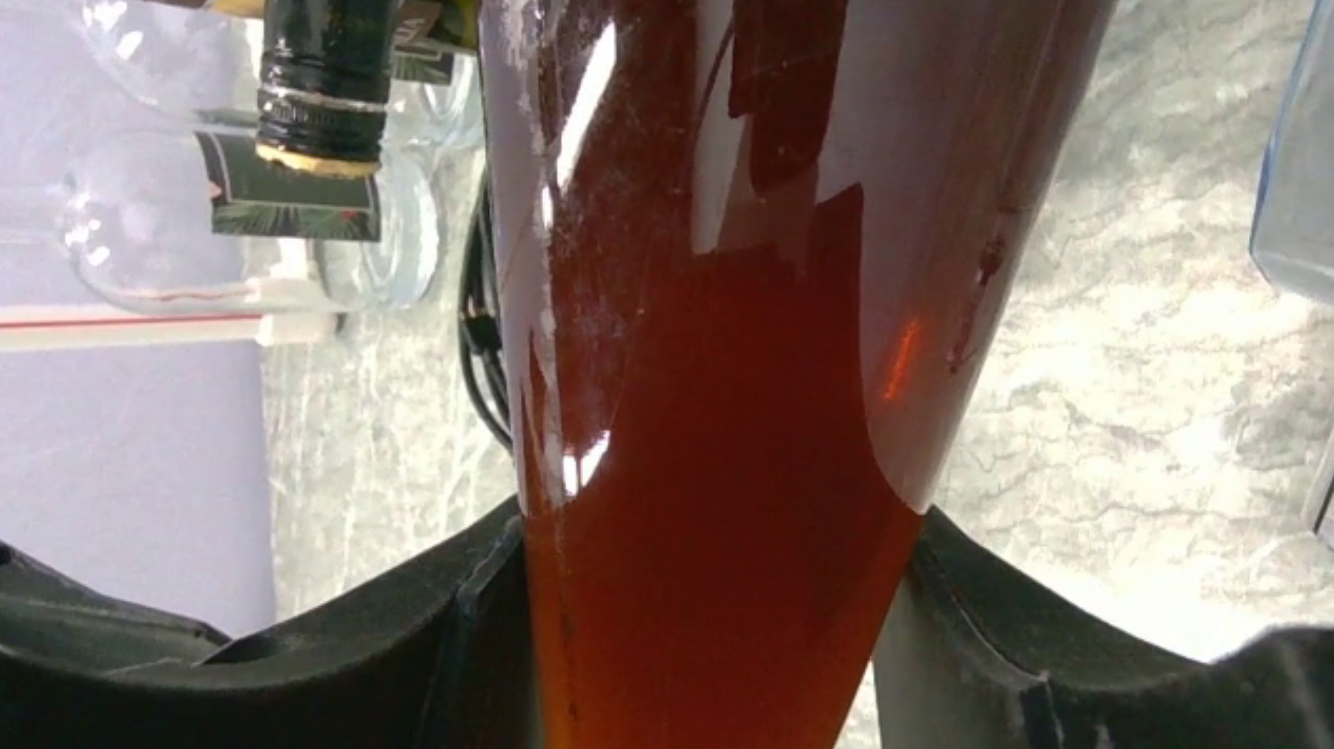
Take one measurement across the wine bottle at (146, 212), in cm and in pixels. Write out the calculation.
Real span ≈ 8.8 cm
Endpoints: (146, 131), (146, 313)
Apparent span = 313 - 131 = 182 px
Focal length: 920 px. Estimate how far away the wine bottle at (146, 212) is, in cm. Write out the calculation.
Distance from the camera = focal length · real span / apparent span = 920 · 8.8 / 182 = 44.5 cm
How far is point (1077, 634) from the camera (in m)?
0.076
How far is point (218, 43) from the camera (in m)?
0.362
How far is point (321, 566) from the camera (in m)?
0.686
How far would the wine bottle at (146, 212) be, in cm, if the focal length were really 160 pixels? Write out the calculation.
Distance from the camera = focal length · real span / apparent span = 160 · 8.8 / 182 = 7.7 cm
